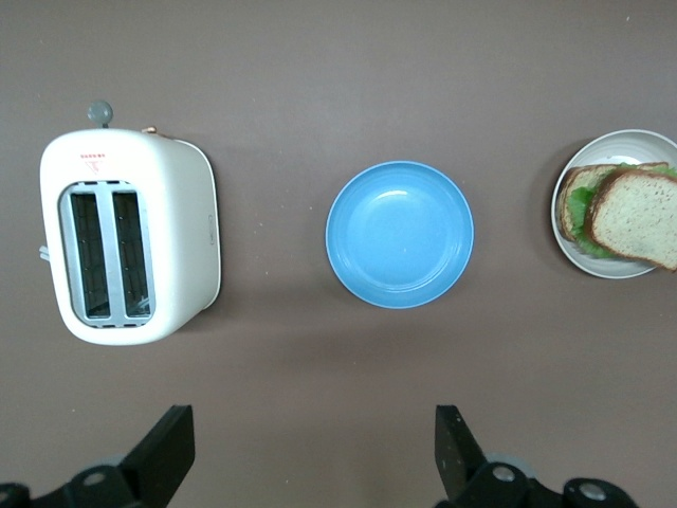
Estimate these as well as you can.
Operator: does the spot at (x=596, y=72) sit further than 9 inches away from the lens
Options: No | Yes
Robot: Yes
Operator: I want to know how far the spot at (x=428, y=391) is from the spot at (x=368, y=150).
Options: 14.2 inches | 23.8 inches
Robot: 14.2 inches
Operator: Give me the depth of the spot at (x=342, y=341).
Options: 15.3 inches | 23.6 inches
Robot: 23.6 inches
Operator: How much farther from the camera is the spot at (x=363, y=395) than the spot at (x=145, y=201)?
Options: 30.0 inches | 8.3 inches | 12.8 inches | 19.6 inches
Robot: 8.3 inches
